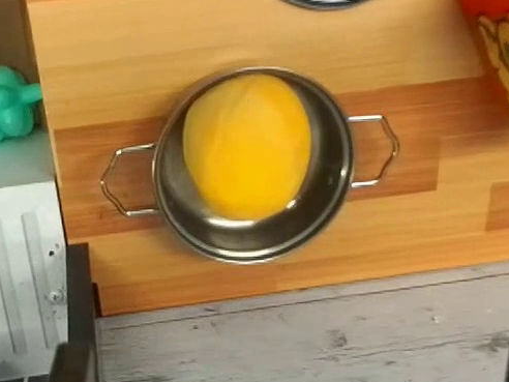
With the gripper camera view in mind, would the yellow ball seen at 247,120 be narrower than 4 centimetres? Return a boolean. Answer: false
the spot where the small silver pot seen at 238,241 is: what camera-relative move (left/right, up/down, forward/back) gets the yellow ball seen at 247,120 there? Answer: 0 centimetres left, 5 centimetres down, 4 centimetres forward
